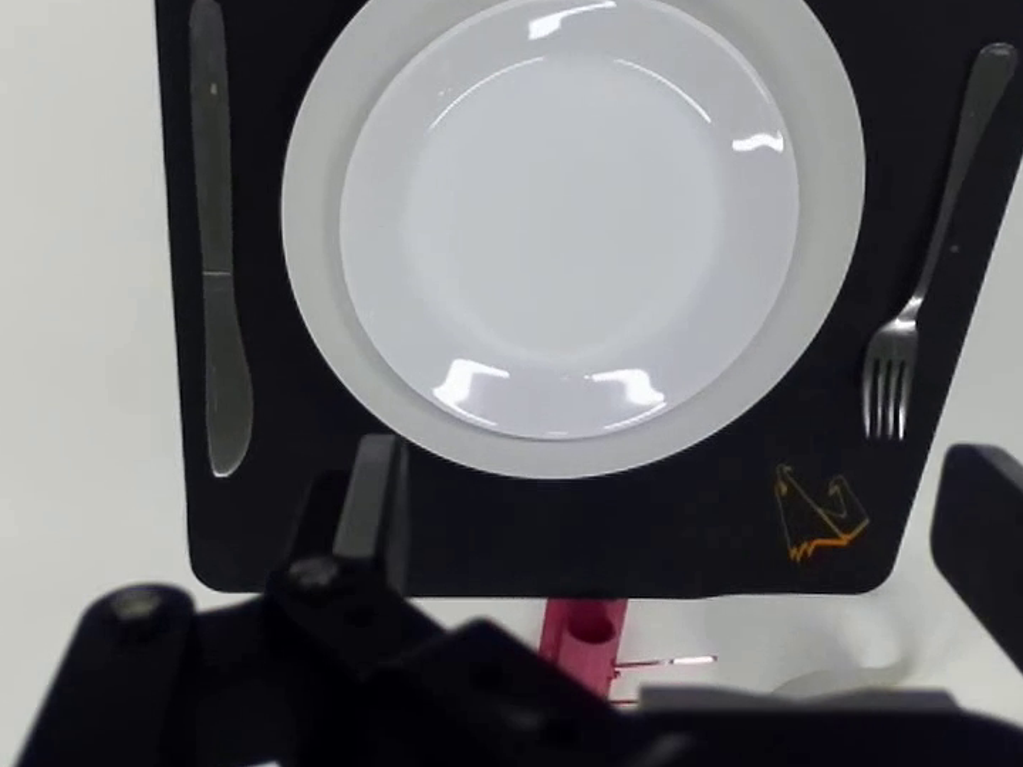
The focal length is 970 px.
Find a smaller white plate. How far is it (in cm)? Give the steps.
Pixel: (561, 215)
Endpoints: (340, 213), (794, 213)
Size in pixels = 794 - 340 = 454 px
True size ~ 19.0 cm
Distance from the camera = focal length * true size / size in pixels = 970 * 19.0 / 454 = 40.6 cm
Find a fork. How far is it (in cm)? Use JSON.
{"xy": [948, 193], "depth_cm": 42.8}
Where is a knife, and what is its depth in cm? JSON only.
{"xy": [218, 227], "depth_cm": 40.9}
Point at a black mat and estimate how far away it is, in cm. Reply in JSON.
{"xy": [561, 540], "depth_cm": 49.2}
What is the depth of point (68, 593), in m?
0.48
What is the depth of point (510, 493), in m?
0.48
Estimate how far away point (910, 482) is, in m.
0.50
